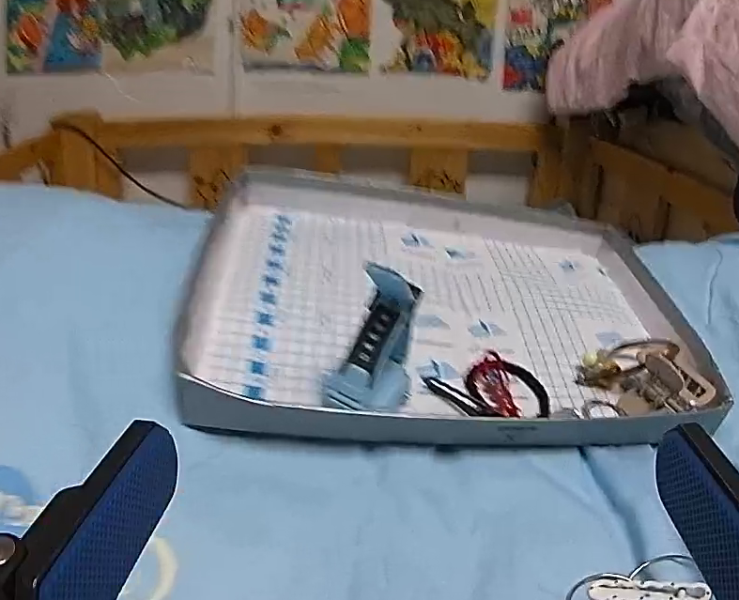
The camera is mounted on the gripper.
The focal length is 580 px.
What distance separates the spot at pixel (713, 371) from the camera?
About 0.350 m.
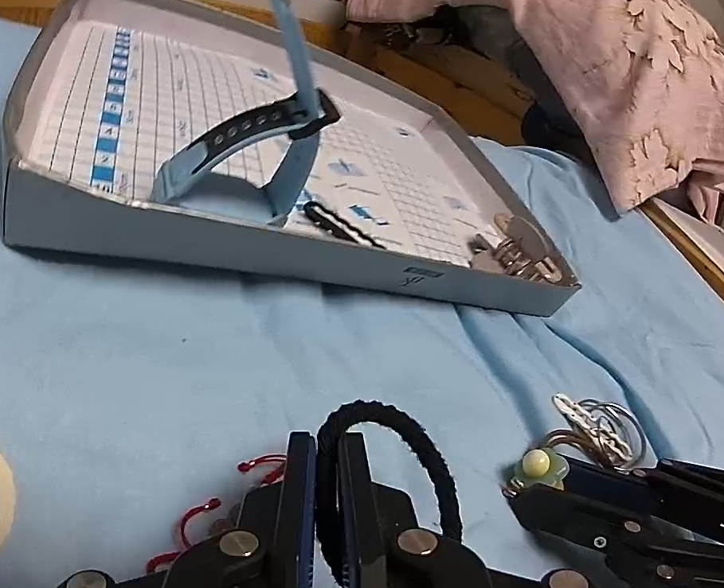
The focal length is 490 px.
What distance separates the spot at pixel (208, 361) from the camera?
About 0.164 m.
